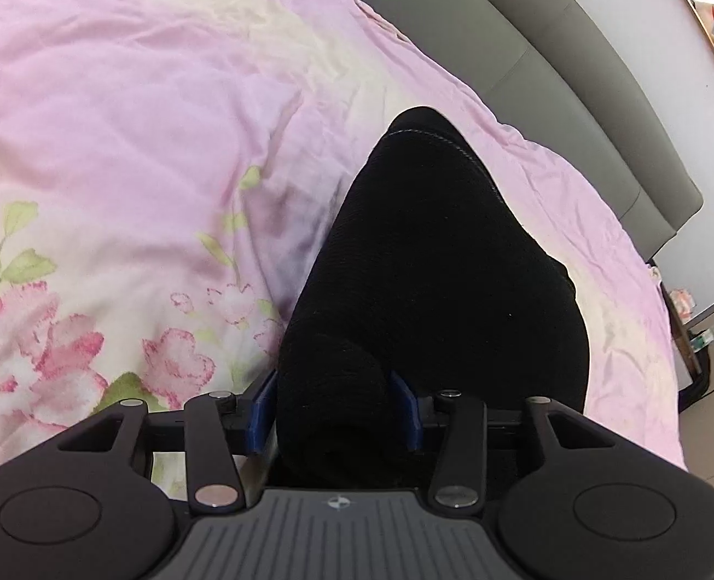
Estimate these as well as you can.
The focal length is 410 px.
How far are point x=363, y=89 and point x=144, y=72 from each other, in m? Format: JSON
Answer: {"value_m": 0.271}
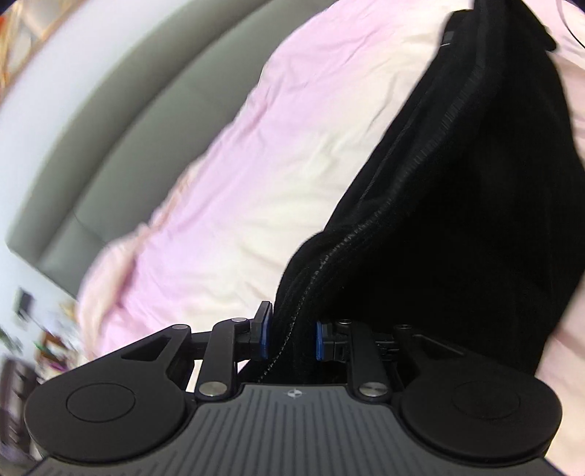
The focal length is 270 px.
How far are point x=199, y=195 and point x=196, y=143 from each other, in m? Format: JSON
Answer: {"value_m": 0.368}
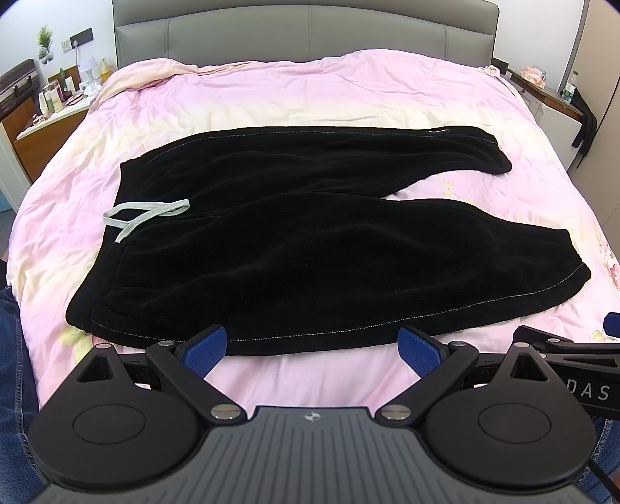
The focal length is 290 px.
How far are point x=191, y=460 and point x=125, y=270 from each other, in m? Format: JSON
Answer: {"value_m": 0.375}
